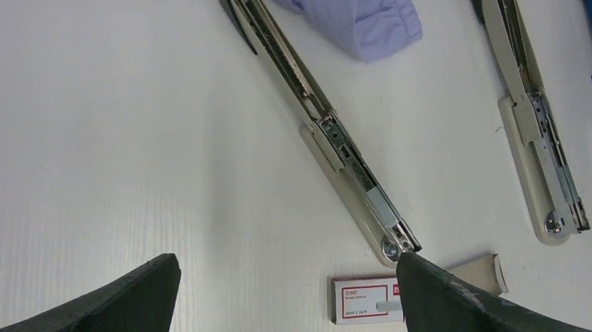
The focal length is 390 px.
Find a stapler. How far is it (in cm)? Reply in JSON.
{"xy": [385, 230], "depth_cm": 32.3}
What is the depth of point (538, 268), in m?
0.377
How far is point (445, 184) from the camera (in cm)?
36.0
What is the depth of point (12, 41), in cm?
29.6
